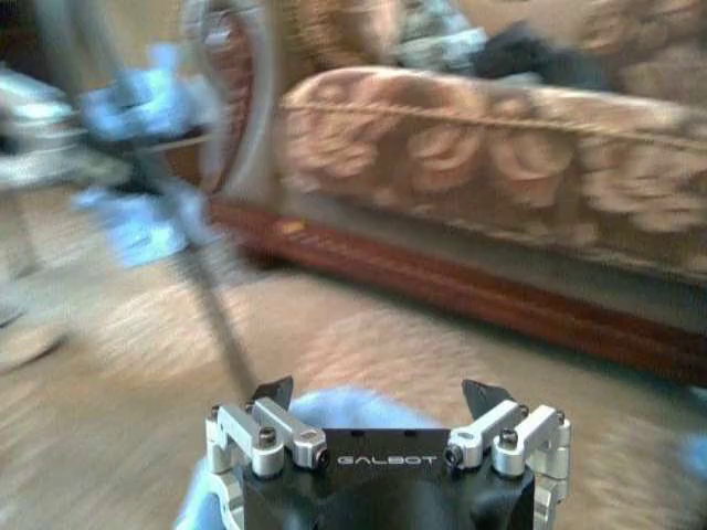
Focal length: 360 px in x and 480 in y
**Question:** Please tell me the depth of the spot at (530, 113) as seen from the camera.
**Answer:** 68.6 cm

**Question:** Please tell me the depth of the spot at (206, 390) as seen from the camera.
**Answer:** 74.0 cm

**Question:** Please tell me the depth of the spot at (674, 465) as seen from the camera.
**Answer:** 69.0 cm

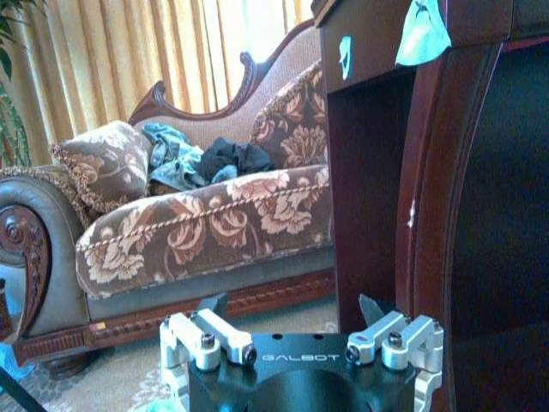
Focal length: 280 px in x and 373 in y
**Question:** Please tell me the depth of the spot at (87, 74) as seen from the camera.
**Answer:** 228.5 cm

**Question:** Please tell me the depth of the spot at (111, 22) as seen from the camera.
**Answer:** 224.0 cm

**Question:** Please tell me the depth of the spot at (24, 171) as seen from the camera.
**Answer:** 97.0 cm

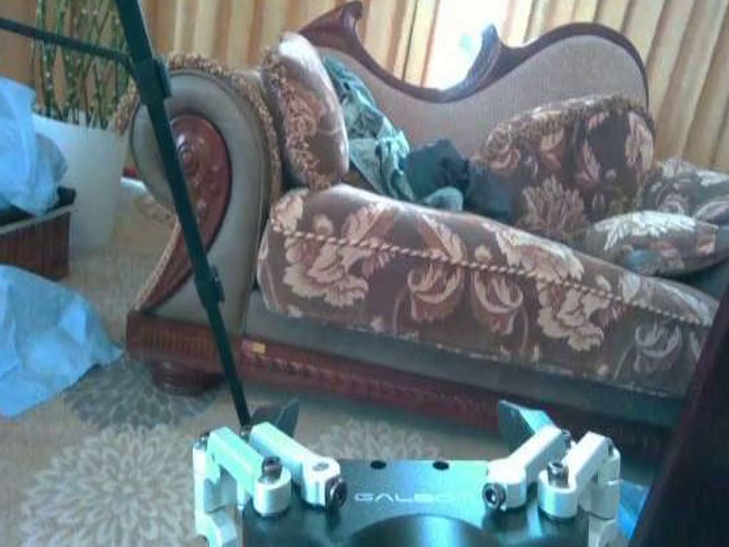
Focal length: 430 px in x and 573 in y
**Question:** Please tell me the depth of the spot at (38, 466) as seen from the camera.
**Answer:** 85.6 cm

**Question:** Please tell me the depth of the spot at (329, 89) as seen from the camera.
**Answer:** 117.3 cm

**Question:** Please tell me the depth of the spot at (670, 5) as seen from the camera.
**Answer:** 247.0 cm

